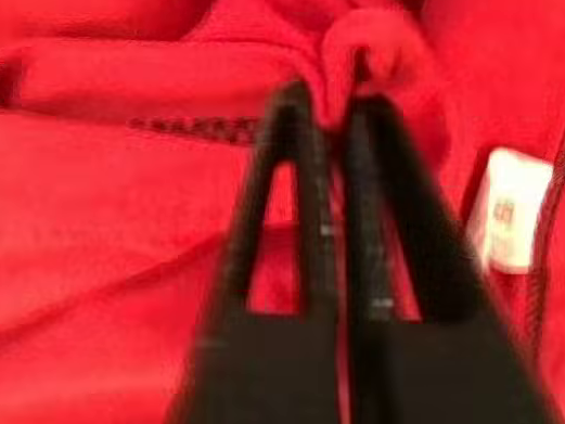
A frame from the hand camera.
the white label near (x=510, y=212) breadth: 1.4cm
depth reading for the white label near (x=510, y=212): 15.0cm
